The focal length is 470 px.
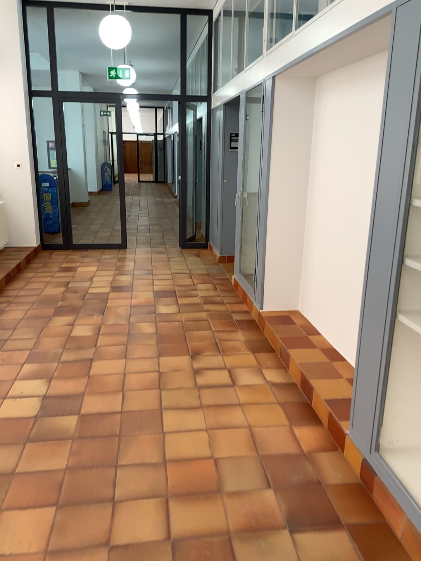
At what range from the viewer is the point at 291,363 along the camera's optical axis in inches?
133

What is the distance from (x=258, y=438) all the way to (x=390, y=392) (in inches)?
30.7

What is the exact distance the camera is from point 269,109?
163 inches

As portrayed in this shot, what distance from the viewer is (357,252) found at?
10.2 feet

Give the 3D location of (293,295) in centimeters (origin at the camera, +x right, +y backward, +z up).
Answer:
(80, -444, -21)

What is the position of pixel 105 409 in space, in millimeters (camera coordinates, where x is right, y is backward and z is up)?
(-639, -2850, -829)

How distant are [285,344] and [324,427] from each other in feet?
3.58

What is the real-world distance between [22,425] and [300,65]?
3.19 metres

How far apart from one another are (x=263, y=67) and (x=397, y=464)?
3020 mm

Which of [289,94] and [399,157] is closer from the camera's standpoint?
[399,157]

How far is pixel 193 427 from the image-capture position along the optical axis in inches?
106

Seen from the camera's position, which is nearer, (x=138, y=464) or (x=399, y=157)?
(x=399, y=157)

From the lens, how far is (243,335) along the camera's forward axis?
4059 mm

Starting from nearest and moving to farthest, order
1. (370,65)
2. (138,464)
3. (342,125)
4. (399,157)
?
(399,157) → (138,464) → (370,65) → (342,125)

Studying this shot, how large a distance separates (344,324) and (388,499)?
4.69ft

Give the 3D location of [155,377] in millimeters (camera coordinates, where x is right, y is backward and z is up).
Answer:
(-380, -3281, -723)

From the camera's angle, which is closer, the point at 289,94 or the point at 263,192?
the point at 289,94

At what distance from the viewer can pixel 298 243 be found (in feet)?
14.1

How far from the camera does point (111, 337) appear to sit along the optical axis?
394cm

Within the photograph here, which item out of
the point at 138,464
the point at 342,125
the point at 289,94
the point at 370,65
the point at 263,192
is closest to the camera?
the point at 138,464

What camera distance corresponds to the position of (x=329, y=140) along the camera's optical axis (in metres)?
3.66

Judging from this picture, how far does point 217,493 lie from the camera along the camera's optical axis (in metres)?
2.19

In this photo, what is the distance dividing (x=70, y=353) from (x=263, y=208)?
213cm
